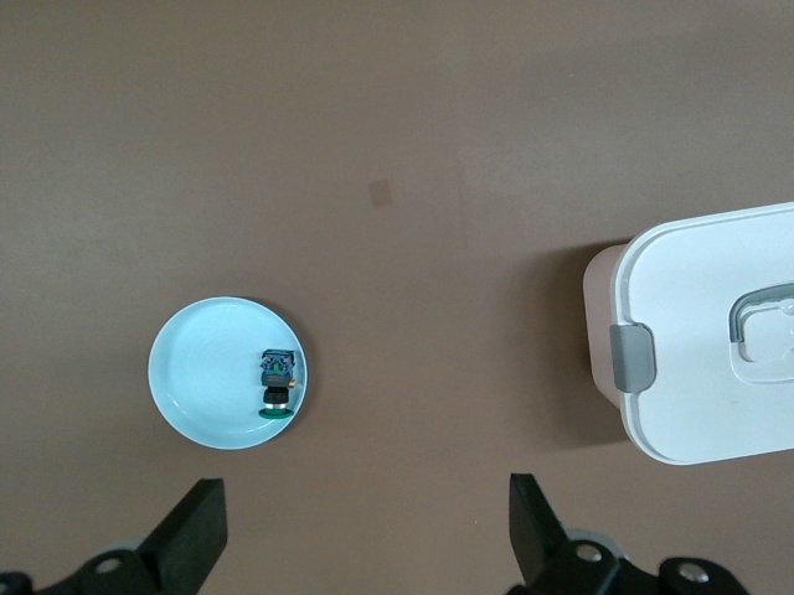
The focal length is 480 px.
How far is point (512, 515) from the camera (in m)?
0.14
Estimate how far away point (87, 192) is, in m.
0.56
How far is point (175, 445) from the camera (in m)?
0.59
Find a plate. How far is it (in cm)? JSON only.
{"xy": [205, 358], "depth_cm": 58.0}
